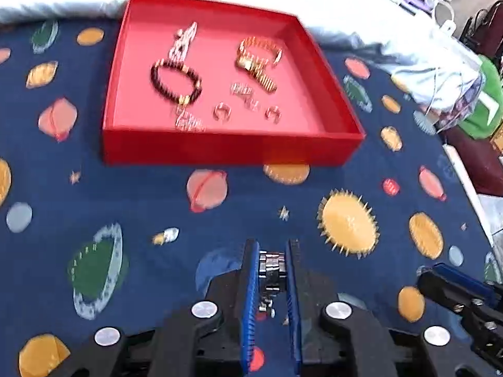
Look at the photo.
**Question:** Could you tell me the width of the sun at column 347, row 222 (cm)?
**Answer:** 7.1

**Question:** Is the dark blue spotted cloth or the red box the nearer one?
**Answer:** dark blue spotted cloth

